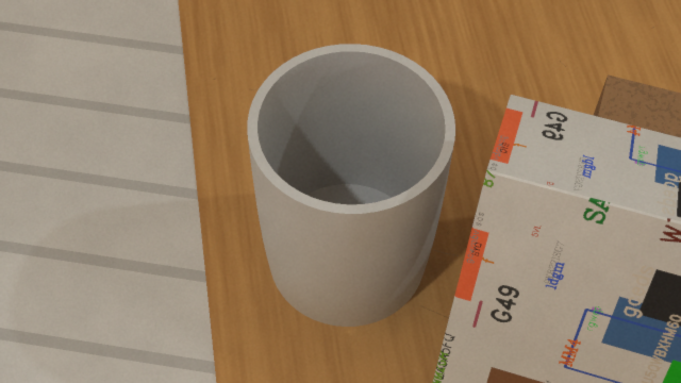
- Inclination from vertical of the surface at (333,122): 1°
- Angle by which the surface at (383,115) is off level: 89°
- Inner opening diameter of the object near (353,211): 6 centimetres
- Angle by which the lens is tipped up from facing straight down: 32°
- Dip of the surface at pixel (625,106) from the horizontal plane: 0°
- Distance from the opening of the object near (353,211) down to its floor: 8 centimetres
